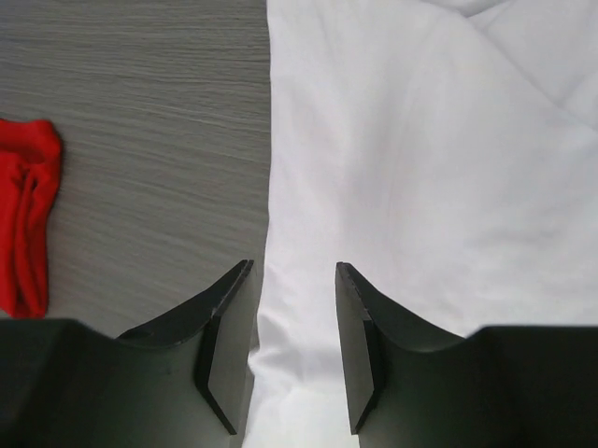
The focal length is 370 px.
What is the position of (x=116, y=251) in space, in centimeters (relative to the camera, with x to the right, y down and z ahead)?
(-18.9, 2.9, 37.3)

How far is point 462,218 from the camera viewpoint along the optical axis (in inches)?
9.34

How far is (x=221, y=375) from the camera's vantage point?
8.7 cm

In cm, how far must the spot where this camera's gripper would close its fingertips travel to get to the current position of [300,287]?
14.7

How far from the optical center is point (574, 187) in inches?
8.27

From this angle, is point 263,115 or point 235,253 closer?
point 263,115

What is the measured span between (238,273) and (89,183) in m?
0.322

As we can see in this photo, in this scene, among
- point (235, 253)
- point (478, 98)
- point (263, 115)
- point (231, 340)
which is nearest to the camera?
point (231, 340)

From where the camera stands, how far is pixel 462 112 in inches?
8.93

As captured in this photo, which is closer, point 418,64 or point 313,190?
point 418,64

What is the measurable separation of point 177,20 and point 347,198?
0.205 metres

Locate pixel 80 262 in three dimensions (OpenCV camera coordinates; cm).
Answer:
(-24.1, 4.3, 39.9)

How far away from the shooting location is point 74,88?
0.361 metres

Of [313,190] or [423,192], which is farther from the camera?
[313,190]

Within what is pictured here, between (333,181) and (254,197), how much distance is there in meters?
0.068

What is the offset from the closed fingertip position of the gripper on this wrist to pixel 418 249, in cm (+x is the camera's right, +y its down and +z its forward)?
(8.4, 0.0, 10.2)

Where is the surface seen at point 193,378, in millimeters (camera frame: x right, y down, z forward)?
(-19, 28, 65)

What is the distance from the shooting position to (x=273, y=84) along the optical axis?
0.275 metres

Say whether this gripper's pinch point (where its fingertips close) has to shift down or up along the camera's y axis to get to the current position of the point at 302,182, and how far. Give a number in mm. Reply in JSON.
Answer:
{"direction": "up", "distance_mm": 49}

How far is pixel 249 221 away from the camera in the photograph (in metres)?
0.303

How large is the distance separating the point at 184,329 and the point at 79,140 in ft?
1.212

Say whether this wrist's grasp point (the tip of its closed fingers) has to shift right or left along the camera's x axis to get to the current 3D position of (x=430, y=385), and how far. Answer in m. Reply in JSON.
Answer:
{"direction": "right", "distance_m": 0.021}

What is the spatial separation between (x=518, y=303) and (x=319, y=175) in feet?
0.517

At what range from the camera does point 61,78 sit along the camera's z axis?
36.6 cm

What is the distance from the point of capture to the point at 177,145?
32.0cm

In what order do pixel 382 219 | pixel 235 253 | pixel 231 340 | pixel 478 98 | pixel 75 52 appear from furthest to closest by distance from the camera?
pixel 75 52
pixel 235 253
pixel 382 219
pixel 478 98
pixel 231 340

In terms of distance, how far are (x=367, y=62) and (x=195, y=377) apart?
9.23 inches
